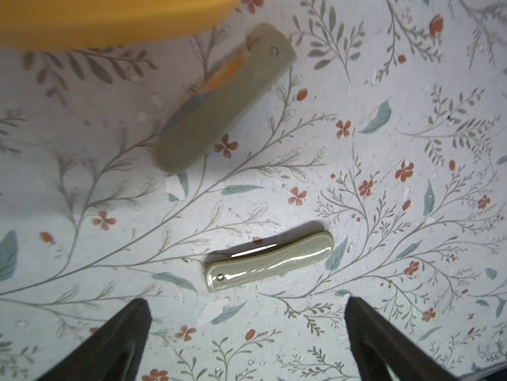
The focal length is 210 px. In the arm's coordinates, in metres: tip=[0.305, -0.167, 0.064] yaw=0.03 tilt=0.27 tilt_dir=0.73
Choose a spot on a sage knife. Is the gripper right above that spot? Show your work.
Sage knife: at (269, 260)
Going straight down, the gripper lands at: (235, 241)
Offset right in the picture: about 0.025 m
Offset up in the picture: about -0.019 m
Picture right, in the arm's axes = (cos(yaw), sin(yaw)) = (cos(0.03), sin(0.03)) = (1.000, 0.030)
Picture up, in the arm's axes = (-sin(yaw), cos(yaw)) = (-0.030, 1.000)
Move = offset right * picture right + offset up * picture up = 0.025 * (1.000, 0.030) + (-0.019) * (-0.030, 1.000) = (0.026, -0.018) m
New position = tip + move = (0.305, -0.167) + (0.026, -0.018) = (0.331, -0.185) m
Length of the move = sqrt(0.026^2 + (-0.018)^2) = 0.032 m
Lined up (within 0.02 m)? 0.032 >= 0.02, so no
